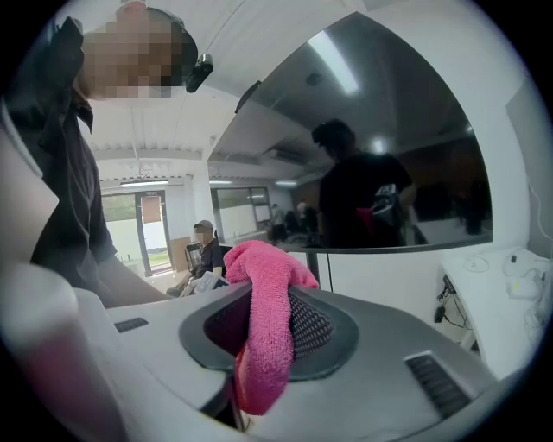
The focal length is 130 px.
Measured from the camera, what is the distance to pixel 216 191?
0.85 meters

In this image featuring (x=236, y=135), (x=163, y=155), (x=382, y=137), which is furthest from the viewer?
(x=163, y=155)

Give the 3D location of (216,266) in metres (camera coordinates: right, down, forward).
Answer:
(-0.528, 0.442, 1.121)

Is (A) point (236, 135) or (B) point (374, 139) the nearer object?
(B) point (374, 139)

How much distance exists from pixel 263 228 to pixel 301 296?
0.43 m

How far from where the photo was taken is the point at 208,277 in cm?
29.3

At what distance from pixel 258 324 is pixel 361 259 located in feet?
2.71

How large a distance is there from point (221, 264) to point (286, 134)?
1.16 meters

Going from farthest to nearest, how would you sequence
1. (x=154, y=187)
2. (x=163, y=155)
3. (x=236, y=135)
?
(x=154, y=187) > (x=163, y=155) > (x=236, y=135)

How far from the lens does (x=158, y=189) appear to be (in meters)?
2.79

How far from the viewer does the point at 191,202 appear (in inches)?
127.83

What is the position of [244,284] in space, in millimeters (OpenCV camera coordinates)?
(-23, 51, 94)

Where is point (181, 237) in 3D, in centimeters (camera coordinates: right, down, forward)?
(-248.8, 51.7, 312.0)

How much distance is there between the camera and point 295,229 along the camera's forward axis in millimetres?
391

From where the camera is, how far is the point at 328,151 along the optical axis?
11.34 inches

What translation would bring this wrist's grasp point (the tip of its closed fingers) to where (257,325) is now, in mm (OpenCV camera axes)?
(-4, 19, -33)

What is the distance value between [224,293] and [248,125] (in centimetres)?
65.5

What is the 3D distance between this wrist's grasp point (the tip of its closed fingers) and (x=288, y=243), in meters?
0.32

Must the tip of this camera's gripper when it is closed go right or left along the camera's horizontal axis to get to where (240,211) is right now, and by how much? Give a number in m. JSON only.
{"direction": "left", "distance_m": 0.153}

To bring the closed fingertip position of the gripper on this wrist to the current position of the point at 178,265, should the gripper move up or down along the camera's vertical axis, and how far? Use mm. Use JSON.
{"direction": "down", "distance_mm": 1219}

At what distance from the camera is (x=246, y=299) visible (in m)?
0.08

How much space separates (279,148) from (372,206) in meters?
0.33

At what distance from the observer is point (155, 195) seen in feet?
8.99

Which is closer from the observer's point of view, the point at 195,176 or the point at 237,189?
the point at 237,189

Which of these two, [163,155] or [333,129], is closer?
[333,129]

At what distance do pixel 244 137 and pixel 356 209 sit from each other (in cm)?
56.3

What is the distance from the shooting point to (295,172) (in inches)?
14.60
